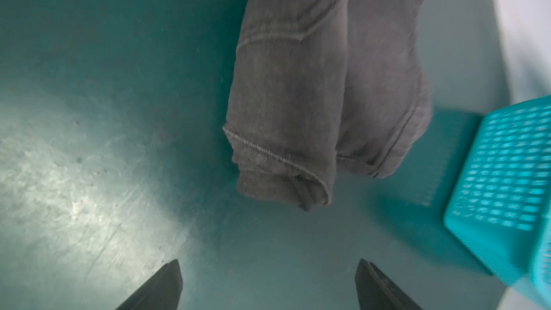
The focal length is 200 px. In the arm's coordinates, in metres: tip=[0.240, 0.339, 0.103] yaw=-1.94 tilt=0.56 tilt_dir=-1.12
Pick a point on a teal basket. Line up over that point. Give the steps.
Teal basket: pixel (497, 218)
Going straight down, the gripper lands at: (220, 216)
Error right in the picture ≈ 0.336 m
Error up in the picture ≈ -0.023 m
Picture right, in the arm's axes = (cos(yaw), sin(yaw)) = (cos(-1.94), sin(-1.94)) = (-0.361, -0.933)
Picture up, in the arm's axes = (-sin(yaw), cos(yaw)) = (0.933, -0.361)
Move = error right × picture right + error up × picture up = 0.336 × (-0.361, -0.933) + (-0.023) × (0.933, -0.361) = (-0.143, -0.305) m
Goal = tip + move = (0.240, 0.339) + (-0.143, -0.305) = (0.097, 0.034) m
Length of the move = √((-0.143)² + (-0.305)²) = 0.337 m
Lined up to begin with (within 0.02 m)? 0.337 ≥ 0.02, so no
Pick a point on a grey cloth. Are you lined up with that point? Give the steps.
Grey cloth: pixel (315, 111)
Going straight down, the gripper lands at: (220, 216)
Error right in the picture ≈ 0.041 m
Error up in the picture ≈ 0.076 m
Picture right, in the arm's axes = (cos(yaw), sin(yaw)) = (cos(-1.94), sin(-1.94)) = (-0.361, -0.933)
Picture up, in the arm's axes = (-sin(yaw), cos(yaw)) = (0.933, -0.361)
Move = error right × picture right + error up × picture up = 0.041 × (-0.361, -0.933) + 0.076 × (0.933, -0.361) = (0.056, -0.066) m
Goal = tip + move = (0.240, 0.339) + (0.056, -0.066) = (0.296, 0.273) m
Length of the move = √(0.056² + (-0.066)²) = 0.087 m
Lined up (within 0.02 m)? 0.087 ≥ 0.02, so no
